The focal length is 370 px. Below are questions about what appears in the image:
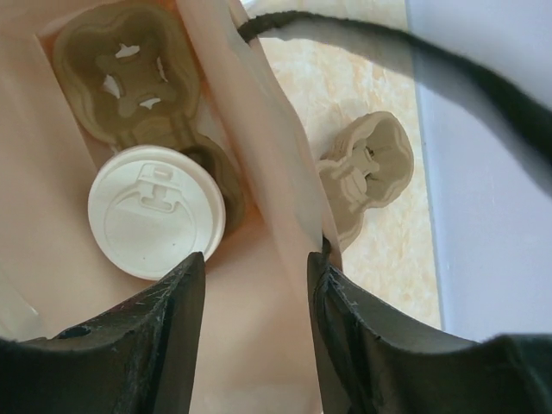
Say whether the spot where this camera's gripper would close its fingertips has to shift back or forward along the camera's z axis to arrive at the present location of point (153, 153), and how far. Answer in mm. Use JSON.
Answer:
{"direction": "forward", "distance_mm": 84}

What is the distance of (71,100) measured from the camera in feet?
0.957

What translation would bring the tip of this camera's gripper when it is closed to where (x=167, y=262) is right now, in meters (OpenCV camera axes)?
(-0.065, 0.016, 0.099)

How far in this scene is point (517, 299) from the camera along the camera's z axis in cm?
57.9

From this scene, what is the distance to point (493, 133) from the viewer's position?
0.552 m

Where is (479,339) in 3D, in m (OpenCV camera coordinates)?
(0.353, 0.229, 0.647)

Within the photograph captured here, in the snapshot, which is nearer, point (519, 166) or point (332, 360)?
point (332, 360)

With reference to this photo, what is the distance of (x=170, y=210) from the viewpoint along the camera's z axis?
24.4 cm

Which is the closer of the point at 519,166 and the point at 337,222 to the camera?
the point at 337,222

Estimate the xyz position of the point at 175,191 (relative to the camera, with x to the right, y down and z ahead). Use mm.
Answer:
(-66, -10, 242)

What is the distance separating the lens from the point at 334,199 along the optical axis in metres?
0.441

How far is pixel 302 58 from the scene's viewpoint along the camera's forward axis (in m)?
0.480

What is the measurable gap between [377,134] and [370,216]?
0.446 feet

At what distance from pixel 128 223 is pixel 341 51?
0.401 metres

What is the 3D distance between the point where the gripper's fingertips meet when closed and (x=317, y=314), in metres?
0.038

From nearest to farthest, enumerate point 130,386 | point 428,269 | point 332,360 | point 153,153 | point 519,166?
point 130,386
point 332,360
point 153,153
point 519,166
point 428,269

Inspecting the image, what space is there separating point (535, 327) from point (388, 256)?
0.243 m

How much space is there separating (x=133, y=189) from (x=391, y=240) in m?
0.447

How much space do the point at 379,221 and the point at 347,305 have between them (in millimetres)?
497

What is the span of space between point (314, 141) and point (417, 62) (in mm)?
256

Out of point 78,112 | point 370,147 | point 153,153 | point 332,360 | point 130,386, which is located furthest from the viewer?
point 370,147

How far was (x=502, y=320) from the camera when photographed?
0.606m

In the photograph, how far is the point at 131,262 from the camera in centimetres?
24.5

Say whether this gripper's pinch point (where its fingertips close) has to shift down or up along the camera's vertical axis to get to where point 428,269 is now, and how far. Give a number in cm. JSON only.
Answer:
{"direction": "down", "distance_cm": 8.6}

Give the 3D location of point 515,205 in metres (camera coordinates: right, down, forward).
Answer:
(0.352, -0.002, 0.552)

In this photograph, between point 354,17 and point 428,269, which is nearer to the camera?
point 354,17

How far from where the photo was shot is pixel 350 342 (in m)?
0.079
